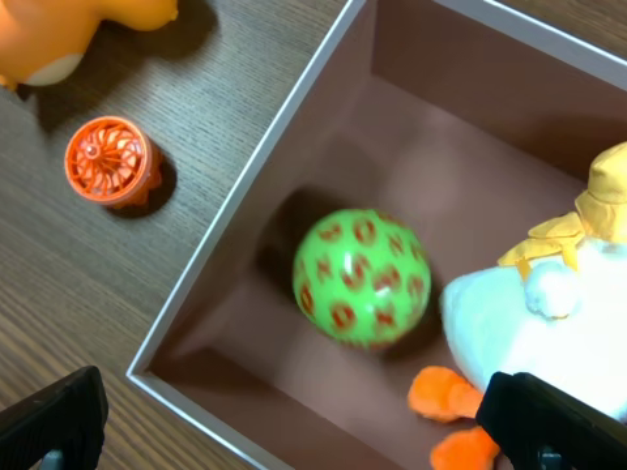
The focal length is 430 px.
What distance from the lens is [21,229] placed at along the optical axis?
26.1cm

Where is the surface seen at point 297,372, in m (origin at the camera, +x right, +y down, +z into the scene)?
(-0.009, 0.077, 0.235)

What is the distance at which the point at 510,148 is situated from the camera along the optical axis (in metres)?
0.243

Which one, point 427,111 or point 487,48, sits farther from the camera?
point 427,111

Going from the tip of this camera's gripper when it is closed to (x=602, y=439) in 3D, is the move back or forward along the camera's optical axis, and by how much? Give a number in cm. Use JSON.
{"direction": "back", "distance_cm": 3.0}

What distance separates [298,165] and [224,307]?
0.090m

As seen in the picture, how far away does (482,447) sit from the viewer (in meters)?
0.205

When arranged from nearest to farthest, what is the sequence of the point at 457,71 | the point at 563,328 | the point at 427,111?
the point at 563,328
the point at 457,71
the point at 427,111

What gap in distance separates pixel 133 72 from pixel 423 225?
0.677 ft

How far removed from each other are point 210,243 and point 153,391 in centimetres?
5.6

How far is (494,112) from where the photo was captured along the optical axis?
22.3cm

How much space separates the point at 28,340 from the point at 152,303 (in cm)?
7.9

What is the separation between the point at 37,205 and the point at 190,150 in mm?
102

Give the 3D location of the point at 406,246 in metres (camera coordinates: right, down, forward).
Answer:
(0.040, 0.005, 0.183)

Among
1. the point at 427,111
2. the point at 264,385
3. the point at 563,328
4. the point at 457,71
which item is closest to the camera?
the point at 563,328

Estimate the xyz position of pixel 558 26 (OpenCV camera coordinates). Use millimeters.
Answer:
(148, -126, 253)

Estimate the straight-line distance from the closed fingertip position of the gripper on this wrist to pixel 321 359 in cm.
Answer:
14.5

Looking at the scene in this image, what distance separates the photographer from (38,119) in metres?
0.271

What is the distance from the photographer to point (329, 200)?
0.248 m

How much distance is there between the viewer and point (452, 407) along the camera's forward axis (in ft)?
0.647

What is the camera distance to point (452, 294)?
0.211m

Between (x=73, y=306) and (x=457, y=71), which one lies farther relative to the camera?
(x=73, y=306)

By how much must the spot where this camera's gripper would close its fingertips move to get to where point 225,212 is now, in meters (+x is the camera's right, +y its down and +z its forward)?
(-0.032, -0.043, 0.062)

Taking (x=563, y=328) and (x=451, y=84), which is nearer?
(x=563, y=328)

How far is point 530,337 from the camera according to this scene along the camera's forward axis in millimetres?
167

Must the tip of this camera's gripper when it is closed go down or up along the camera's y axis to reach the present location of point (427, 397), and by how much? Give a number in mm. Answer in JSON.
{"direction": "down", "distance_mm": 45}

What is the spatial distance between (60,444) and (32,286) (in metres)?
0.217
